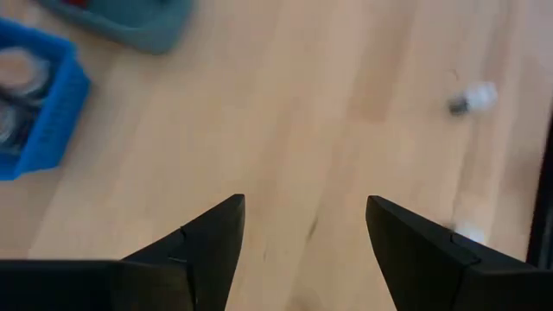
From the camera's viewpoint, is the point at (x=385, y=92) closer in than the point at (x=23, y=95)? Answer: no
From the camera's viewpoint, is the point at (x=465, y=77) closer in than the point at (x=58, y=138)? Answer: no
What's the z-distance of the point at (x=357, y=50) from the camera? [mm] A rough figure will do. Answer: roughly 303mm
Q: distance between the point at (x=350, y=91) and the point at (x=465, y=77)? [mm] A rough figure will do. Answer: roughly 138mm
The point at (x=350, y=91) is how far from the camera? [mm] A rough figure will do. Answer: roughly 297mm
